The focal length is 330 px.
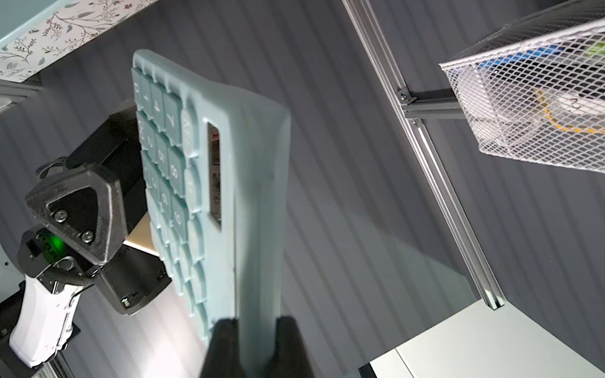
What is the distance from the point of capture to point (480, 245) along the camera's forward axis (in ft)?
2.787

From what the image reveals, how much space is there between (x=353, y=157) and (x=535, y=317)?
46.3 centimetres

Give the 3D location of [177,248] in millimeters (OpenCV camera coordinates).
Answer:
(-62, 27, 162)

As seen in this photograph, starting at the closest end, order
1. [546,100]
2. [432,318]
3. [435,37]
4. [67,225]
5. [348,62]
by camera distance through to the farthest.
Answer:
[67,225]
[546,100]
[435,37]
[348,62]
[432,318]

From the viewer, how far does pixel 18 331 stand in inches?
15.66

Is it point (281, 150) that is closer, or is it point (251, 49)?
point (281, 150)

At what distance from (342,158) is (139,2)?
1.751 feet

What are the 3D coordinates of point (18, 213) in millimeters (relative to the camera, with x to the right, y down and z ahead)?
(-669, 59, 710)

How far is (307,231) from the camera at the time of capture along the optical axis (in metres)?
0.826

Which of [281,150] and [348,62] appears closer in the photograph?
[281,150]

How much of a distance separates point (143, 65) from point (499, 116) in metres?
0.344

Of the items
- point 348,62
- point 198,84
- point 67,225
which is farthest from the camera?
point 348,62

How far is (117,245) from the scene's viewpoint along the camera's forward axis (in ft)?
0.697

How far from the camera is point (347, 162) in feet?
2.663

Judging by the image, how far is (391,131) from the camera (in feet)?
2.675

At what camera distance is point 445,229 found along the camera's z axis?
87.6 centimetres

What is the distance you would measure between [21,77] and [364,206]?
786 millimetres

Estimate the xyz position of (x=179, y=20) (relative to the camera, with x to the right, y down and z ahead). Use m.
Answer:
(-0.277, -0.357, 0.690)

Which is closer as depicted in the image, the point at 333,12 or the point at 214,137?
the point at 214,137

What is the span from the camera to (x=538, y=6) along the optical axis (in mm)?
405

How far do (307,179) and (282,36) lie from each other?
12.42 inches

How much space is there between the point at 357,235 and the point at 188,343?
0.477 metres

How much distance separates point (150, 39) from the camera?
687mm
